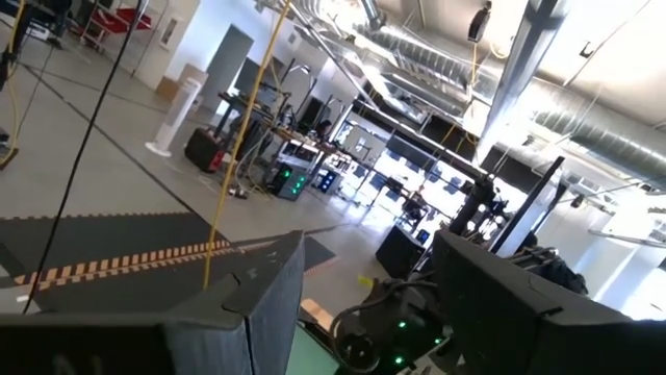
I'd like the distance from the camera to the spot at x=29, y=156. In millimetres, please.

The spot at x=29, y=156 sits about 2280 mm away.

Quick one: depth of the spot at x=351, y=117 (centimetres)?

Around 540.8 cm.

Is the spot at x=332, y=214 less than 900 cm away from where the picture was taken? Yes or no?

Yes

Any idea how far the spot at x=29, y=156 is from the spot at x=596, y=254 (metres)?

Somewhere around 6.271 m.

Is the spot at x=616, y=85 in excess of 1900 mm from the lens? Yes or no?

Yes

